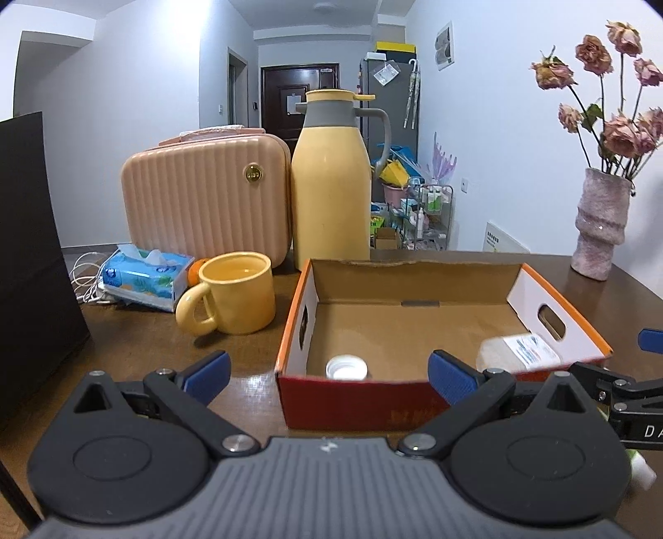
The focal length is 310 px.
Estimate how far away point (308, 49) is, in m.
3.715
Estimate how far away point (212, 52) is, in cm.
227.0
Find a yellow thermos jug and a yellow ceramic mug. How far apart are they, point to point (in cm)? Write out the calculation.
Yellow thermos jug: at (330, 159), depth ≈ 46.0 cm
Yellow ceramic mug: at (235, 289), depth ≈ 35.2 cm
Gap across the image ≈ 22.5 cm
Depth gap = 46.0 − 35.2 = 10.8 cm
Total distance = √(gap across the image² + depth gap²) = √(22.5² + 10.8²) = 25.0 cm
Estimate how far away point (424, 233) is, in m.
2.137
